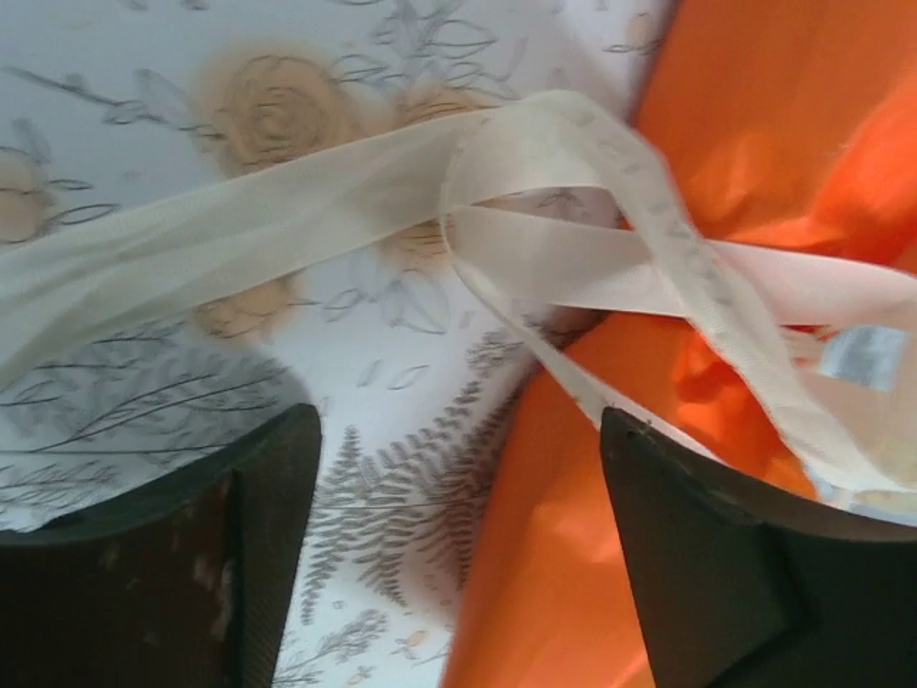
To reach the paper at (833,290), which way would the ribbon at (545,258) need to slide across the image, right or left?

right

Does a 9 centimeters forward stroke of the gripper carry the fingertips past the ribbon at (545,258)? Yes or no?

yes

